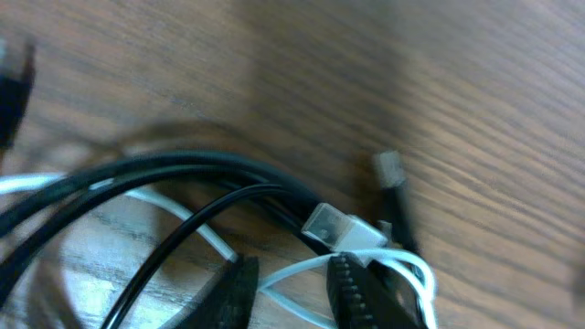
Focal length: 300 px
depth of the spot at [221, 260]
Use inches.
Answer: 4.2 inches
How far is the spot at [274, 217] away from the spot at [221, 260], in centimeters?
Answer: 2.4 centimeters
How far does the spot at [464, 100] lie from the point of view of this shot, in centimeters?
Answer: 13.2 centimeters
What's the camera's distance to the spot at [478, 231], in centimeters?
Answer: 13.7 centimeters
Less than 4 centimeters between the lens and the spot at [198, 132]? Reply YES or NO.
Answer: NO
